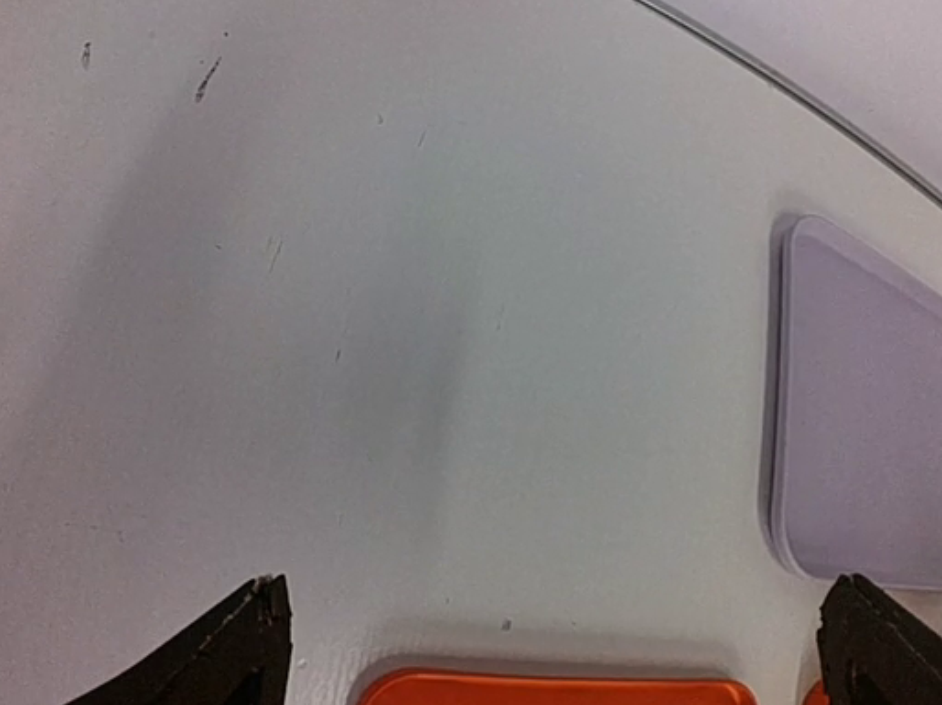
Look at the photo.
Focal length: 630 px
Query: Which vertical edge of the frame is not the closest one to the lilac tray at [897, 484], right or left?
Result: Left
Query: Which way should the lilac tray at [897, 484] slide to get closer to the centre of the photo, left or right?
Result: Left
